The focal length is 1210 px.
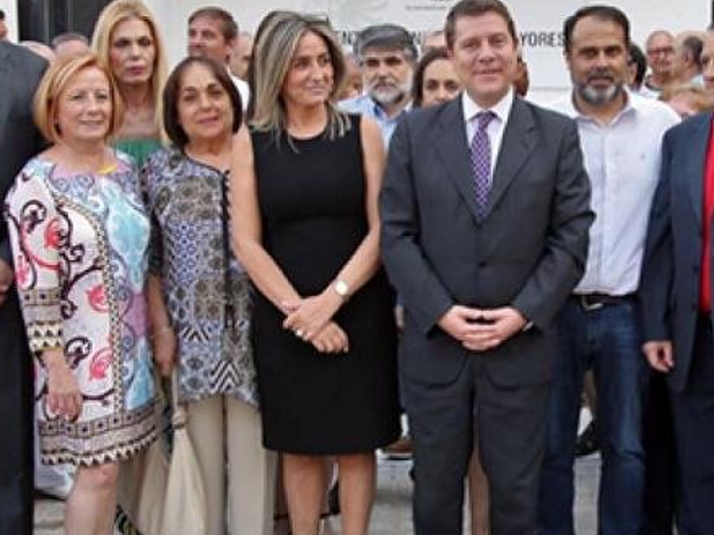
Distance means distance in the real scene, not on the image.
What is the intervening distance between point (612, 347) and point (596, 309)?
0.15m

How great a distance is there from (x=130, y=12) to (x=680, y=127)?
6.83 ft

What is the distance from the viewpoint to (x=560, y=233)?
13.3 feet

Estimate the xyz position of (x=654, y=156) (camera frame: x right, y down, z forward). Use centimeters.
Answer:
(111, -41, 442)

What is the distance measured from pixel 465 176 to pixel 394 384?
2.72ft

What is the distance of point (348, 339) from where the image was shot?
167 inches

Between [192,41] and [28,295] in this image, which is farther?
[192,41]

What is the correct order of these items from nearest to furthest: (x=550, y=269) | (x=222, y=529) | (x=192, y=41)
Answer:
(x=550, y=269) < (x=222, y=529) < (x=192, y=41)

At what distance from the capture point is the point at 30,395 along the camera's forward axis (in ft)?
14.8

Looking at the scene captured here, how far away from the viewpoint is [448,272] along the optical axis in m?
4.01

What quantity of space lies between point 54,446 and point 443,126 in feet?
5.64

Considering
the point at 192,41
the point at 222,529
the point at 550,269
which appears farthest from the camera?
the point at 192,41

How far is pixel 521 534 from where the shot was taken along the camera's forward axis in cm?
417

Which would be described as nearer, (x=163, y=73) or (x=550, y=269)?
(x=550, y=269)

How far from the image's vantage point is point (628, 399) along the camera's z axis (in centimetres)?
449

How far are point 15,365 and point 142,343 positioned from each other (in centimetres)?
44

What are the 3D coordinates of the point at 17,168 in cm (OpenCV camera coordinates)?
(-117, -35, 439)

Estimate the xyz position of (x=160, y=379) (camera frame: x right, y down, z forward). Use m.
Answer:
(-0.73, 0.42, 4.66)

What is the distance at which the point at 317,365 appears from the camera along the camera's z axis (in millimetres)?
4260

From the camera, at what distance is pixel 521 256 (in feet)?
13.1

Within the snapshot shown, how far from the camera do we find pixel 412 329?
4.10m

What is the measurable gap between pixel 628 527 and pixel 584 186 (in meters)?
1.39

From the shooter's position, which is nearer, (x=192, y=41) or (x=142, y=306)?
(x=142, y=306)
